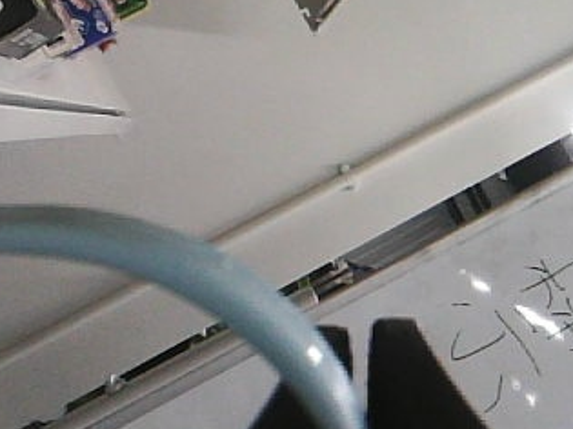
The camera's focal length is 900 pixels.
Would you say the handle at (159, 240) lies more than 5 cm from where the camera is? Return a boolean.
True
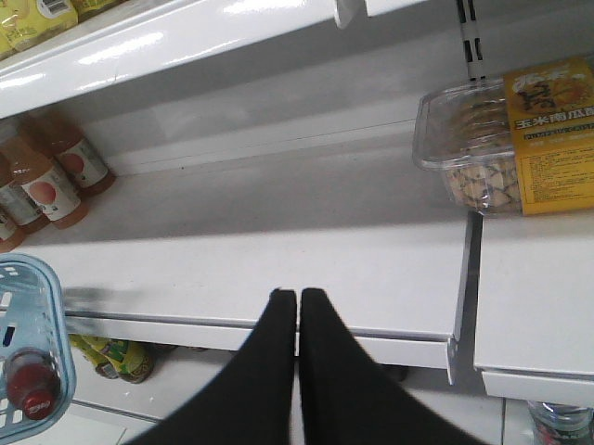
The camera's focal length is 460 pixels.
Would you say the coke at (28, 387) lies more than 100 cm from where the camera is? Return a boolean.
False
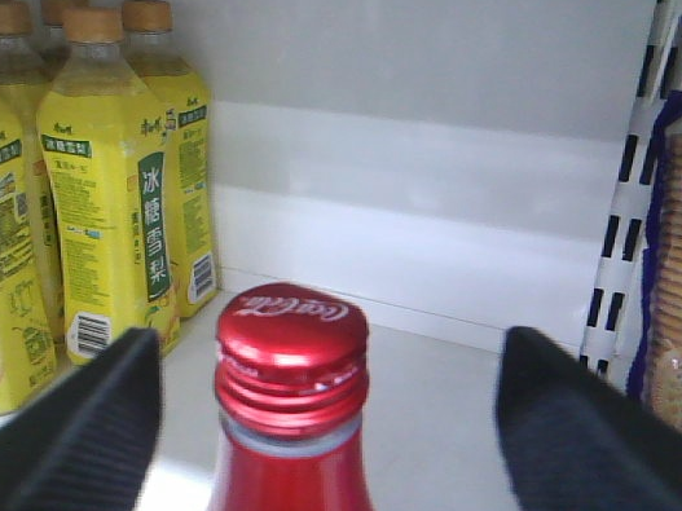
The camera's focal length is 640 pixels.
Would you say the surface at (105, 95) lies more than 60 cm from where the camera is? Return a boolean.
False
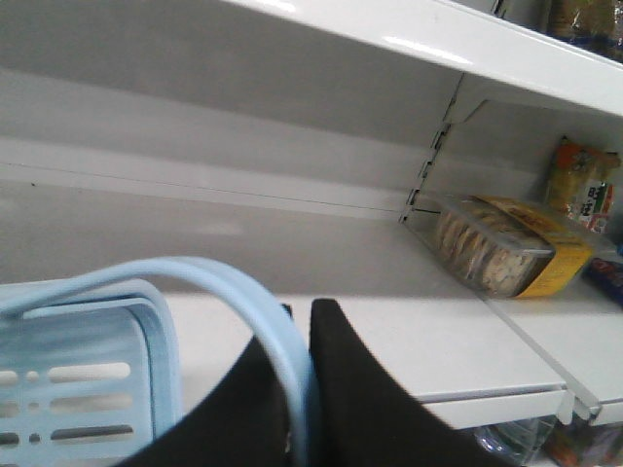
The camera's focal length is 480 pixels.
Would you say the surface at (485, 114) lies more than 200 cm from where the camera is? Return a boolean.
False
